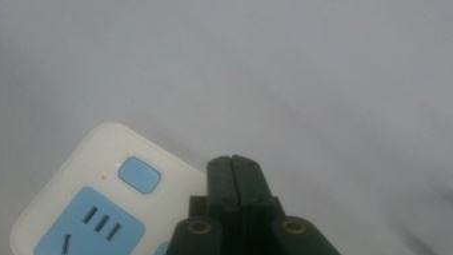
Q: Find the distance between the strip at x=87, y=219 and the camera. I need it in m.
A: 0.120 m.
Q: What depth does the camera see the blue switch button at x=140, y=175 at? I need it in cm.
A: 12.5 cm.
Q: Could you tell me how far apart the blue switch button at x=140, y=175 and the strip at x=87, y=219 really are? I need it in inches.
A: 1.1 in.
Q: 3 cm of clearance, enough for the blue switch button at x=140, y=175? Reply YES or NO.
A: YES.
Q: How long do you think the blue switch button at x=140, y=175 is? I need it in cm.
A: 1.7 cm.
